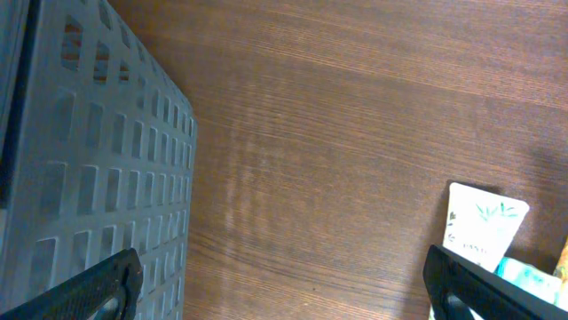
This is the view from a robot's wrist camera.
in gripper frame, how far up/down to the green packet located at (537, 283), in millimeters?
175 millimeters down.

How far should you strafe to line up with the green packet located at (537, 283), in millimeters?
265 millimeters to the right.

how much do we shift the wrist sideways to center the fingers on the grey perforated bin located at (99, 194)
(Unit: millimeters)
108 millimeters to the left.

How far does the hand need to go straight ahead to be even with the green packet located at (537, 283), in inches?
5.6 inches.

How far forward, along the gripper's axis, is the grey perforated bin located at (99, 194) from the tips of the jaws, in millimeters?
71 millimeters.

